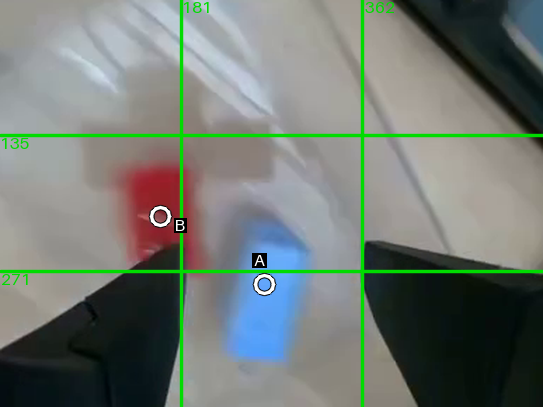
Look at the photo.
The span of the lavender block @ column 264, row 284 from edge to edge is 0.03 meters.
